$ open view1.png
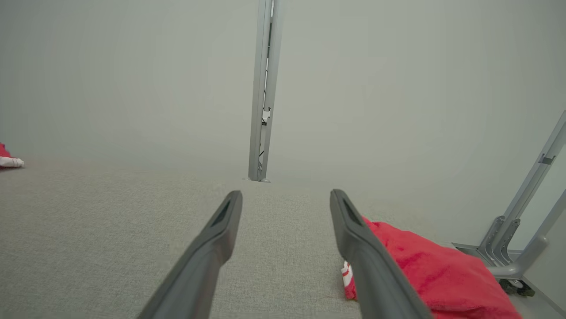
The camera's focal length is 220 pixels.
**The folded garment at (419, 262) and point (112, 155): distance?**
~39.4 inches

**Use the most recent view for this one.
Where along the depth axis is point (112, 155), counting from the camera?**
~32.0 inches

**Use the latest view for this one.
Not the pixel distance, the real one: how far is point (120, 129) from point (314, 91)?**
~28.0 inches

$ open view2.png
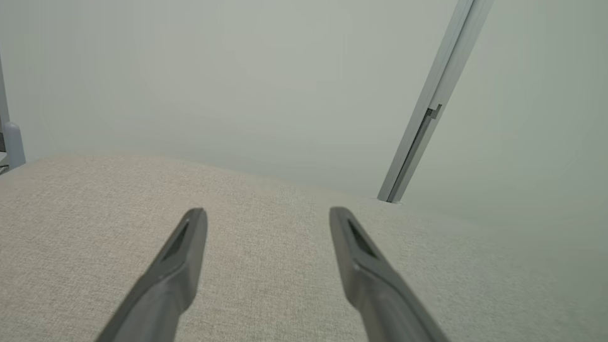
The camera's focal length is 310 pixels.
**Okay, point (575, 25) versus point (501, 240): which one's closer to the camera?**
point (501, 240)

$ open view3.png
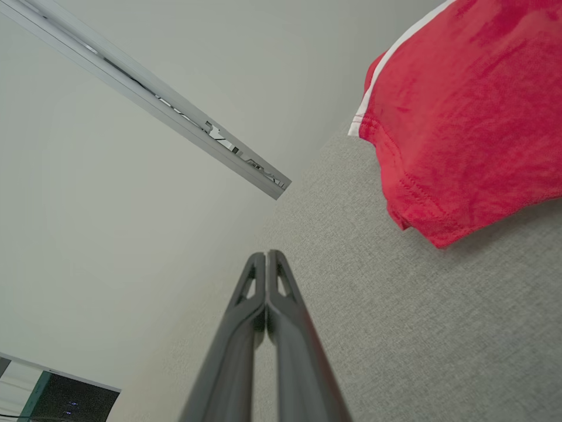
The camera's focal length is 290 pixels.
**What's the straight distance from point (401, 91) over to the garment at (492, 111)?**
~2.8 inches

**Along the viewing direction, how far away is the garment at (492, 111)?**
~6.1 inches

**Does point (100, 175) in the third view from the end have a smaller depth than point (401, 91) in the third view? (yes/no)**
no

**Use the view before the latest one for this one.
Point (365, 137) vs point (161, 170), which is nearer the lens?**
point (161, 170)

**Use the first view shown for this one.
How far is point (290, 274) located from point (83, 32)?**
~38.5 inches

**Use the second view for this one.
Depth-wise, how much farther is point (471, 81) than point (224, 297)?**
~21.0 inches

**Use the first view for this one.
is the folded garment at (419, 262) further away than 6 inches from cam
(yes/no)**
yes

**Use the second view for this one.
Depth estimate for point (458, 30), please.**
~28.8 inches

